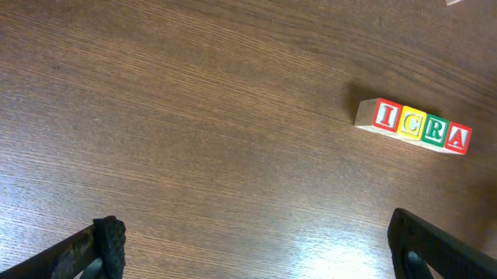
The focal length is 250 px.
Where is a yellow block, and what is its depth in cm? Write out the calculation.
Position in the image: (413, 116)
Edge pixels: (407, 138), (416, 109)
Span in pixels = √((416 - 407)² + (138 - 109)²) = 30 px
Real span ≈ 3.1 cm
Distance from the camera = focal length · real span / span in pixels = 250 · 3.1 / 30 = 25.8 cm
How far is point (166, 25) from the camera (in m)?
0.239
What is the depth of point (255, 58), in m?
0.257
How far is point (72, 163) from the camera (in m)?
0.230
